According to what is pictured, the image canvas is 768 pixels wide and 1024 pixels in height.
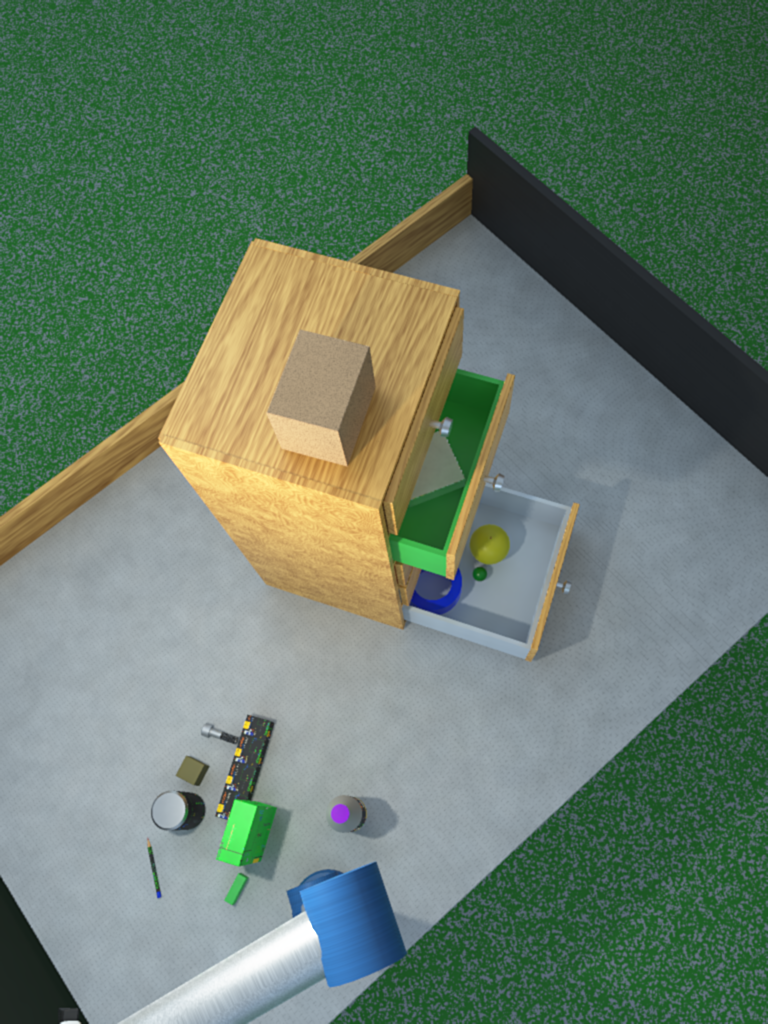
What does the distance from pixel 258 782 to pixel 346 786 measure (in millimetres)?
167

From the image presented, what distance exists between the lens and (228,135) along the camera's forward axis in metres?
2.99

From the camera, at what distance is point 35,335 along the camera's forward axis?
9.026 feet

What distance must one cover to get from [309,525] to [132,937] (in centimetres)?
87.8

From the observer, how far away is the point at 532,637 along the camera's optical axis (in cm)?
152.1

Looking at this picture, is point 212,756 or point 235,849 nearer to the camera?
point 235,849

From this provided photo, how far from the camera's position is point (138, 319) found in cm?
274.6

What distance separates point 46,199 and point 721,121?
2.37 meters

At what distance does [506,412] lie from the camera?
4.193 feet

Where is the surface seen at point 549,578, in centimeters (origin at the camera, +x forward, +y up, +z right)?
(155.7, -12.4, 30.9)

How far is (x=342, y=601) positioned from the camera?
5.241 ft

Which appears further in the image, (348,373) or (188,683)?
(188,683)

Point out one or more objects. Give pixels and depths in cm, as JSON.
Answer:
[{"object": "box", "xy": [245, 764], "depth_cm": 154.9}]

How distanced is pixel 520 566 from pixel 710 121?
2071mm

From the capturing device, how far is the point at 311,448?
1.01 meters

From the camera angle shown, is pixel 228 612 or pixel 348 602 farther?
pixel 228 612

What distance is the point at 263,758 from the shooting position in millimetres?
1582

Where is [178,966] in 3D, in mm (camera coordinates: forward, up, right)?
(1473, -803, -363)
